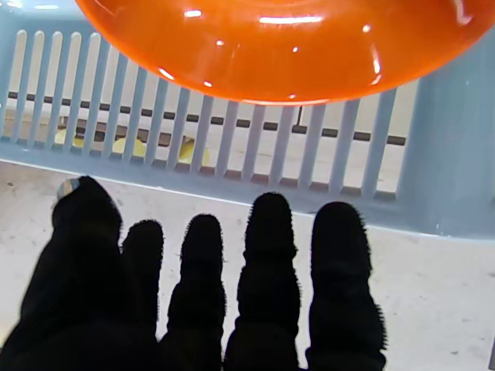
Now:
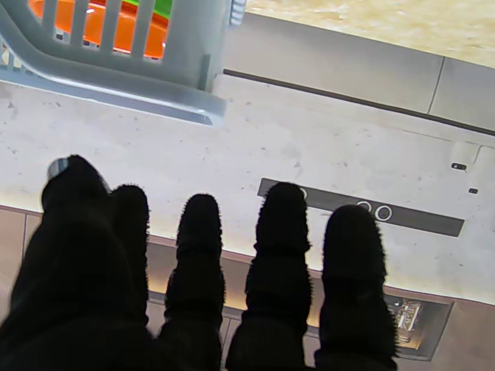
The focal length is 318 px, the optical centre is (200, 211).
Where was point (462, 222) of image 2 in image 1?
out of view
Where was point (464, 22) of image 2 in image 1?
out of view
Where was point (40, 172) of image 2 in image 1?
hidden
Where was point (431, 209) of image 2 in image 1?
out of view
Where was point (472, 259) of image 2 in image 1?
out of view
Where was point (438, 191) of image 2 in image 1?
out of view
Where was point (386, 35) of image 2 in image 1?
out of view
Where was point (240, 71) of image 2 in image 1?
hidden
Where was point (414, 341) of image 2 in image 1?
out of view
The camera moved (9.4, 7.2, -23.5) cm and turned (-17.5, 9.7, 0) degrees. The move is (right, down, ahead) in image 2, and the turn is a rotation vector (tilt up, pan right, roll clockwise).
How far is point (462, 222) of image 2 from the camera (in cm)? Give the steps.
Same point in image 1: out of view, so can't triangulate
Depth by eye ~ 60.1 cm
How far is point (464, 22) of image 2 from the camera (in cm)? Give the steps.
Same point in image 1: out of view, so can't triangulate
Depth by eye ~ 38.0 cm
